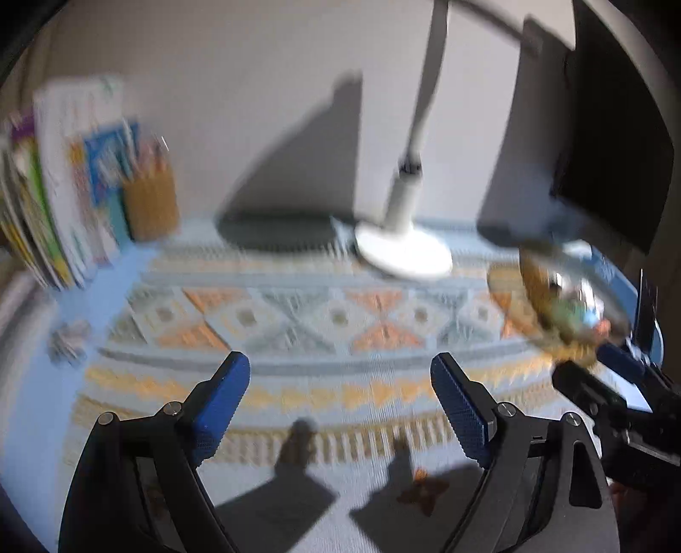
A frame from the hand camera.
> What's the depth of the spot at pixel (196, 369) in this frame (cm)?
20.6
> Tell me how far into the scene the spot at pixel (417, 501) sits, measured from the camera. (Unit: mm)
137
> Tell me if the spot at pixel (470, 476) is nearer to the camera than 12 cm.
no
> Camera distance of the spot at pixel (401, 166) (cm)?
34.9
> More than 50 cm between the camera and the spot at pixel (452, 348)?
no
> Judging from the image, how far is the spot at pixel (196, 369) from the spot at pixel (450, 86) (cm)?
52.8
